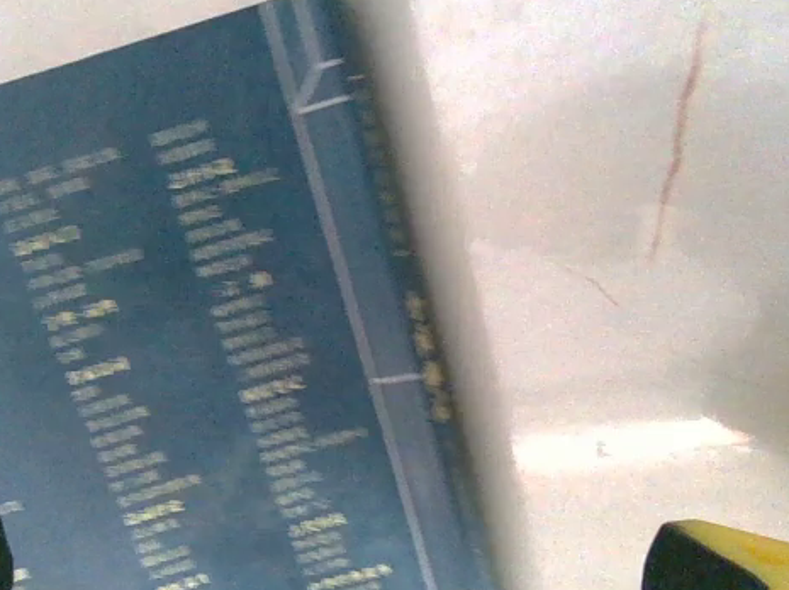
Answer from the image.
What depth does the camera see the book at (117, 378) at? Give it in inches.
4.6 inches.
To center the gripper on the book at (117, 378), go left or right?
Left.
